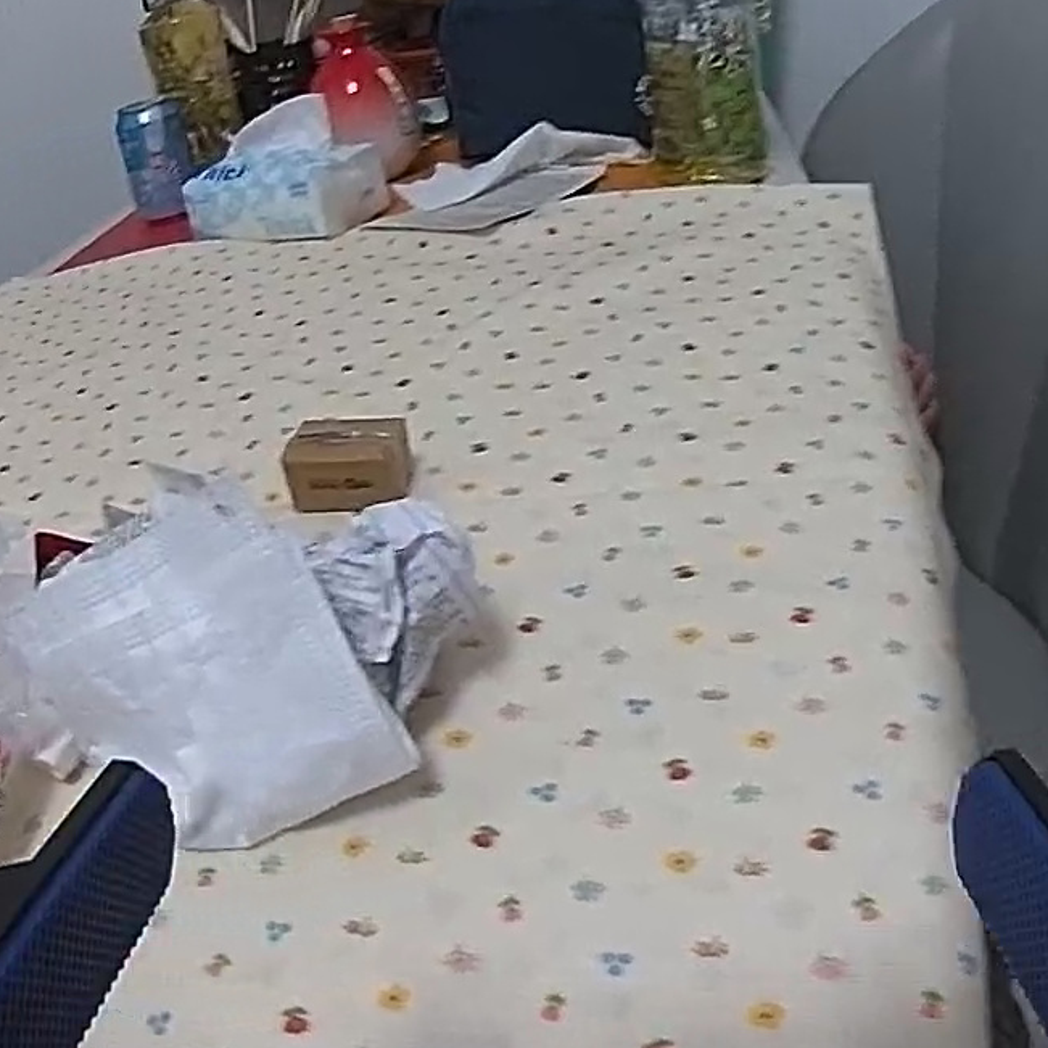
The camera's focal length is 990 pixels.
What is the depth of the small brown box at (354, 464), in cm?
41.3
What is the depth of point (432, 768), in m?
0.282
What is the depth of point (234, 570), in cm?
26.1
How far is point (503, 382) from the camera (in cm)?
47.9
